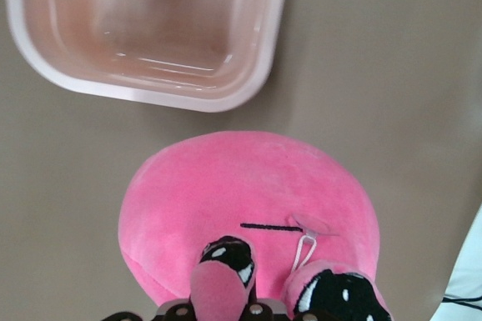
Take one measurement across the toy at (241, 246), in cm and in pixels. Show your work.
Actual size ~ 16.1 cm
Edge pixels: (124, 257), (379, 235)
Size in the image = sqrt((379 - 124)**2 + (257 - 235)**2) = 256 px
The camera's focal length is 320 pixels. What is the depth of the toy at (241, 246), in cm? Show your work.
Distance from the camera = focal length * actual size / size in the image = 320 * 16.1 / 256 = 20.1 cm
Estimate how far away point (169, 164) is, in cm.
22.7
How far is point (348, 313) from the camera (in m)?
0.14
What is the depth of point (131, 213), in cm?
21.5
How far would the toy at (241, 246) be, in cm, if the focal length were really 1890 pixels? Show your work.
Distance from the camera = focal length * actual size / size in the image = 1890 * 16.1 / 256 = 118.9 cm
